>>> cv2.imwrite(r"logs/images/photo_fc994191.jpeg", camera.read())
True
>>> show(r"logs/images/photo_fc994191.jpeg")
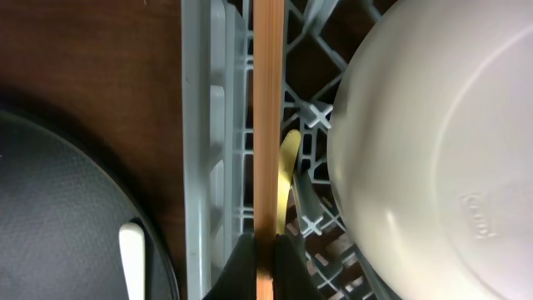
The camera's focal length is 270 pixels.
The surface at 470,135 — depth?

101 mm

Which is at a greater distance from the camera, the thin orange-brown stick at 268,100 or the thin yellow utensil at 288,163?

The thin yellow utensil

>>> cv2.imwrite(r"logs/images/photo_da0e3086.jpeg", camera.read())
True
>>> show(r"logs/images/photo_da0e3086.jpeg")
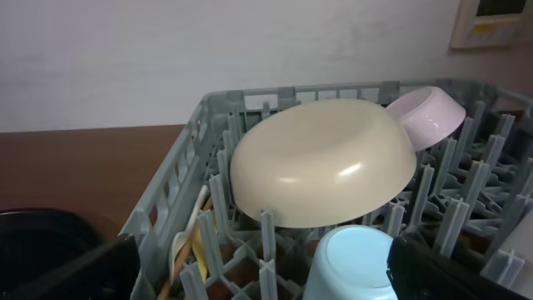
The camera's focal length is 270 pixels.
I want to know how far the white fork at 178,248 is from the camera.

275 mm

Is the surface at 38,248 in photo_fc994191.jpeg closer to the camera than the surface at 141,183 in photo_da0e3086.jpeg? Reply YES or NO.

YES

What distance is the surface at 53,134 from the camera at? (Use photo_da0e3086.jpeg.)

639 mm

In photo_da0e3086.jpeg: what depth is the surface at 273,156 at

264 mm

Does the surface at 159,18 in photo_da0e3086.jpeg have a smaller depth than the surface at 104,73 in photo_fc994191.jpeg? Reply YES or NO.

NO

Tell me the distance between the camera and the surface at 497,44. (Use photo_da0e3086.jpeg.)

536 mm

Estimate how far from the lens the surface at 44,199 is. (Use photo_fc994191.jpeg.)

240 mm

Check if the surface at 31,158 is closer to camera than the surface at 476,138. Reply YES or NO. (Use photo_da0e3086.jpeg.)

NO

